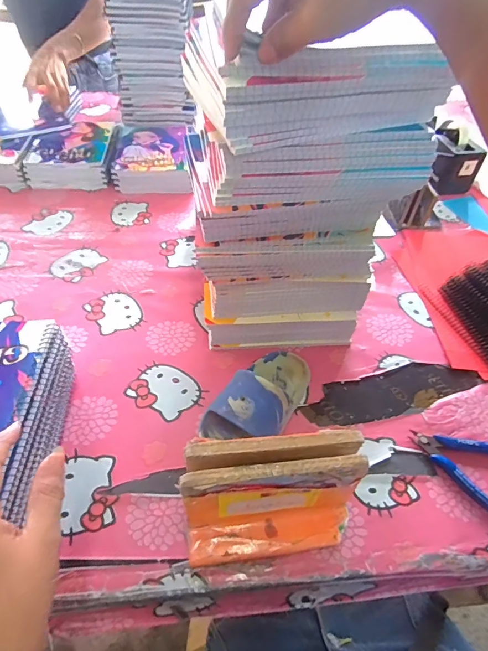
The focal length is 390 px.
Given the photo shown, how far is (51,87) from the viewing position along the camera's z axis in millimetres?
882

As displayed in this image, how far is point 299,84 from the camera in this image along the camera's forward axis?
0.949 ft

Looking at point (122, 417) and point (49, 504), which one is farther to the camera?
point (122, 417)

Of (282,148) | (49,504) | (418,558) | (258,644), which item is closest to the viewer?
(49,504)

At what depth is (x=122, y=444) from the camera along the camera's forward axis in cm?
44.6

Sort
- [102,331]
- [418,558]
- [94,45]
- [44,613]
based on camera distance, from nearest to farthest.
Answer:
[44,613] → [418,558] → [102,331] → [94,45]

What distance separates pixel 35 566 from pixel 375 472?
34.6 centimetres

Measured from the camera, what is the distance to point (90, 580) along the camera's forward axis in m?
0.36

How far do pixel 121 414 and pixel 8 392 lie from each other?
0.14m

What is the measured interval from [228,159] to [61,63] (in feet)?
2.78

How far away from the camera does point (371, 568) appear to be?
374mm

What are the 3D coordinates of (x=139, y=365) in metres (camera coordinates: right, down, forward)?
(-0.138, 0.053, 0.516)

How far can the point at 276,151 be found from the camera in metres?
0.34

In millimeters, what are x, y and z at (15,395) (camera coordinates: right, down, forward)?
(-209, 64, 358)

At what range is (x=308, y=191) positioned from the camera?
1.217ft

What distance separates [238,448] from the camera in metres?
0.34

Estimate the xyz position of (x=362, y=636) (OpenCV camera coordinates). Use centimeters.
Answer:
(13.8, 36.0, 45.6)

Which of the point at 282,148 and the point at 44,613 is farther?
the point at 282,148

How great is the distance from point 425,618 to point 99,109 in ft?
4.12

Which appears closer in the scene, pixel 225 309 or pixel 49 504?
pixel 49 504

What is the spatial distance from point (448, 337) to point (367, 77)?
0.40 m

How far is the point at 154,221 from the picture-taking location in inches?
28.94

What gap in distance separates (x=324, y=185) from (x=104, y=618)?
47.5cm
